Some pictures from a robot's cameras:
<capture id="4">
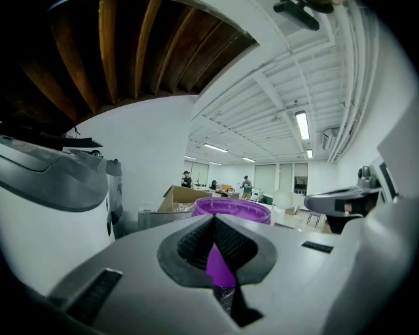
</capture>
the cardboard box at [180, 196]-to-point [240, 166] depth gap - 440cm
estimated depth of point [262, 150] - 399cm
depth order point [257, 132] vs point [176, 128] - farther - point [257, 132]
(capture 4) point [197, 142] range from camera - 398cm
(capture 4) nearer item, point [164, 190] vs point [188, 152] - point [164, 190]
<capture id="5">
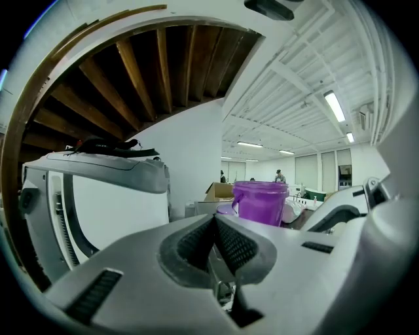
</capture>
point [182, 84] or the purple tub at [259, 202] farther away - point [182, 84]
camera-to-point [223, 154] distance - 441cm
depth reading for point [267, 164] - 500cm
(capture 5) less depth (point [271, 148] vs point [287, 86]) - point [287, 86]
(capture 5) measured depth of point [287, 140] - 330cm
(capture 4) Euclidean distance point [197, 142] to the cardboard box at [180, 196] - 327cm
